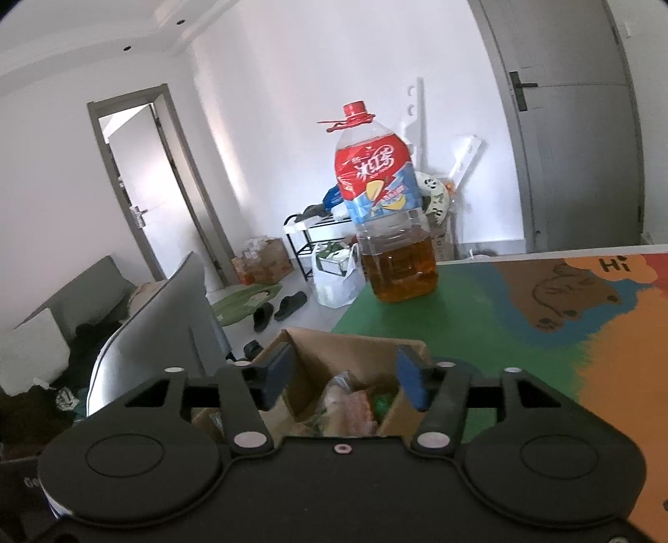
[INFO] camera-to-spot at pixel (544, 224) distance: 5.3 feet
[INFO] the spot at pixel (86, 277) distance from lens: 4.9 feet
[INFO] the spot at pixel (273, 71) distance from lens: 5.9 feet
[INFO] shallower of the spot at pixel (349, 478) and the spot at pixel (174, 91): the spot at pixel (349, 478)
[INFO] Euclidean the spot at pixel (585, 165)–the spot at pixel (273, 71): 6.9 feet
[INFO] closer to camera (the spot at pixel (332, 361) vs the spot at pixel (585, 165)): the spot at pixel (332, 361)
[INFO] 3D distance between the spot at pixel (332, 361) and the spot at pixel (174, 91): 9.6 feet
